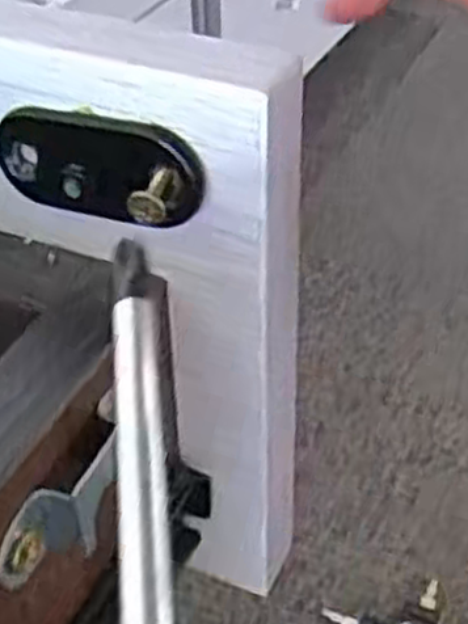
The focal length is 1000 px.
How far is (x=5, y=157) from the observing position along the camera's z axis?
18.7 cm

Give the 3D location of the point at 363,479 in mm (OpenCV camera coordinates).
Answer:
(94, 119, 748)

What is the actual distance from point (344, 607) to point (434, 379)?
22.1 cm

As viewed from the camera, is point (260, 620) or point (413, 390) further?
point (413, 390)

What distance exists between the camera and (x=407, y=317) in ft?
3.018

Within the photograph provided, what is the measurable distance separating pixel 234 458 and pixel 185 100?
86mm

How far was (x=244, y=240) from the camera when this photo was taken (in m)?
0.177

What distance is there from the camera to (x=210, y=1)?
2.836 ft

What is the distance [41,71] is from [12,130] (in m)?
0.015

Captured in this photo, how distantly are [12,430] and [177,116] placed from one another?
5.7cm

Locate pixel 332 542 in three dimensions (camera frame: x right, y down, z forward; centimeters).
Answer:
(6.7, 15.5, 71.1)

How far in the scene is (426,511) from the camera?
73.2cm

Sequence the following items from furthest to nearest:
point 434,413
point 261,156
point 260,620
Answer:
point 434,413
point 260,620
point 261,156

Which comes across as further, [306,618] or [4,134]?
[306,618]

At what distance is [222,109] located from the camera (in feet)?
0.530

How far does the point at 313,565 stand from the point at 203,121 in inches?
22.77

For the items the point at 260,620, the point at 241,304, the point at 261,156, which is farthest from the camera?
the point at 260,620

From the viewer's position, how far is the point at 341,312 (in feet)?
2.893

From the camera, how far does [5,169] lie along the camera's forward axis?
0.188 metres

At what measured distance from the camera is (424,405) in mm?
814

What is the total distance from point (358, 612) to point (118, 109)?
56.7 centimetres

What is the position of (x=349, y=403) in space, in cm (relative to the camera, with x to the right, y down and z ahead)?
(9.0, 7.0, 80.2)
